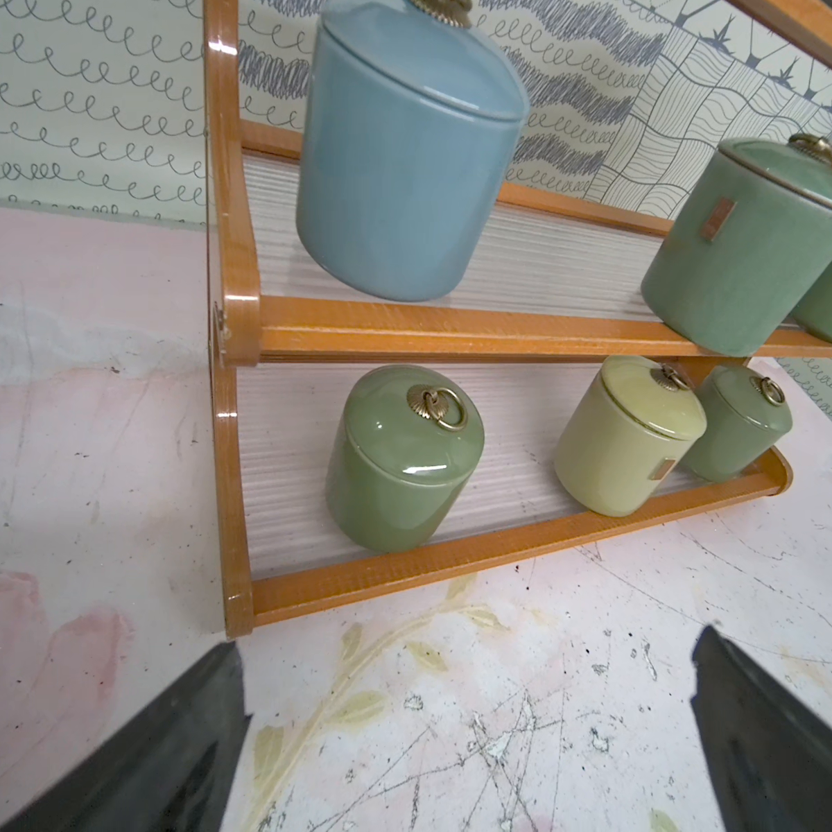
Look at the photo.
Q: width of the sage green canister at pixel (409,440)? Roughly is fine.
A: 7 cm
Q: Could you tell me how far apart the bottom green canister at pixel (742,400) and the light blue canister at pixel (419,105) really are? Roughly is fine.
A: 35 cm
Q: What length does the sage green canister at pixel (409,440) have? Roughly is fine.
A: 10 cm
